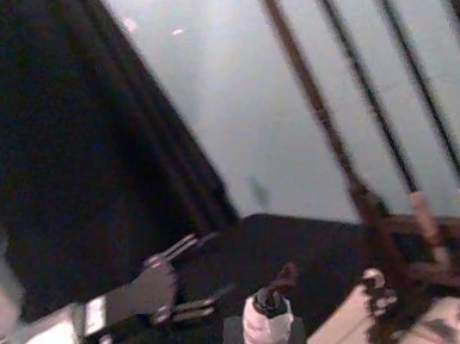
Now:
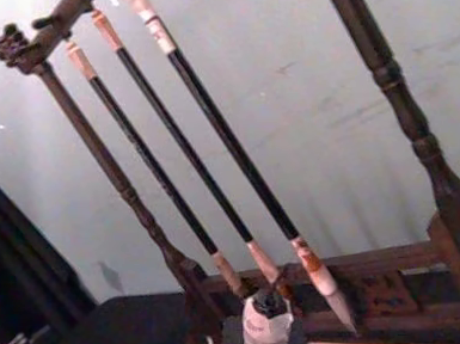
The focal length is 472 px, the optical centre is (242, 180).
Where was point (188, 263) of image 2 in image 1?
[371, 197]
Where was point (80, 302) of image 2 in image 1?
[224, 213]
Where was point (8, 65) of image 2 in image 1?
out of view
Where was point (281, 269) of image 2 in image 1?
out of view
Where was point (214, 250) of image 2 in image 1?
[414, 188]
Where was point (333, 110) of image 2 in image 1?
out of view
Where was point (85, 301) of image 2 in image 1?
[228, 213]
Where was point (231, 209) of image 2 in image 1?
[452, 147]
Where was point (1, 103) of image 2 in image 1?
[180, 7]
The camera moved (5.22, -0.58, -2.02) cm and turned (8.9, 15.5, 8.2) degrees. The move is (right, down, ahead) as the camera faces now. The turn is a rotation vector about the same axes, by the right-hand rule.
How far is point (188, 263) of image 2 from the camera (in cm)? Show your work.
Match in image 1: (371, 197)
Lens distortion: small
Without the rotation = (371, 197) rotated by (-8.9, -15.5, -8.2) degrees = (248, 260)
Parallax in x = 248 − 188 = 60 px
Pixels from centre = 248 − 242 = 6 px
Depth = (focal length × move right − pixels from centre × move ahead) / parallax = (472 × 5.22 − 6 × (-2.02)) / 60 = (2463.84 − (-12.12)) / 60 = 2475.96 / 60 = 41.3 cm
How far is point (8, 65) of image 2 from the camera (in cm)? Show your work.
Match in image 1: out of view, so can't triangulate
Estimated depth ≈ 38.3 cm
